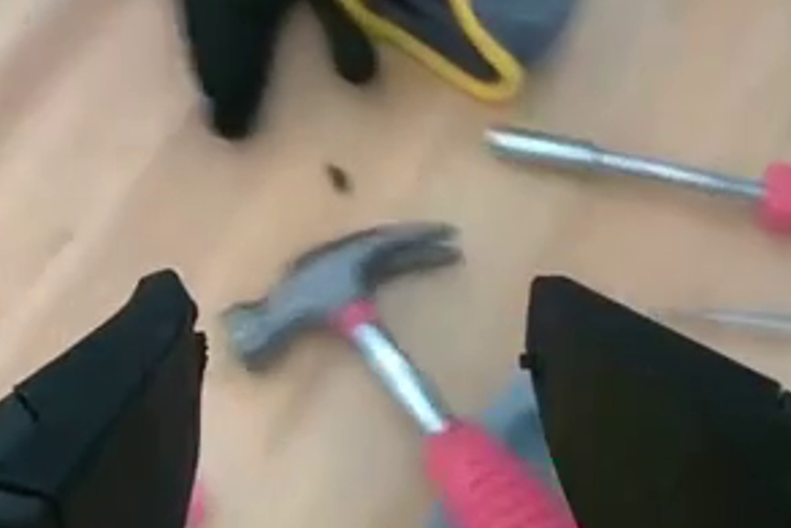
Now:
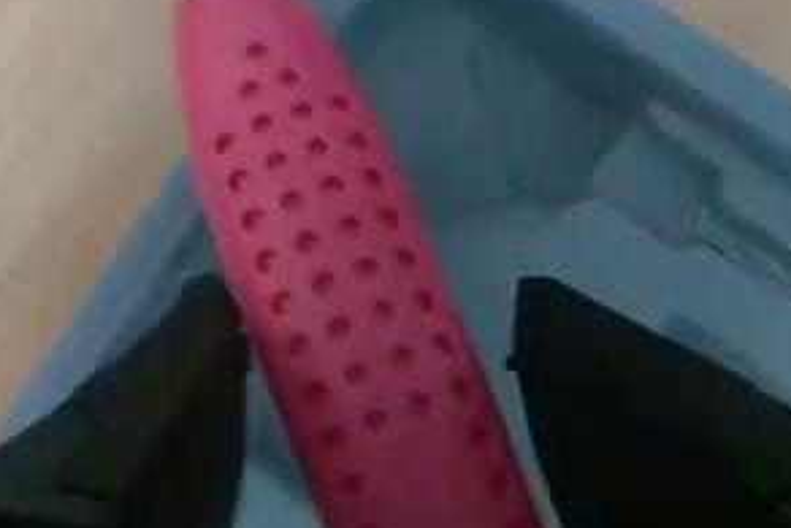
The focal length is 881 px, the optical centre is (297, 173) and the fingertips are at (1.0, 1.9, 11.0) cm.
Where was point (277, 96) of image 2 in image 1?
[491, 481]
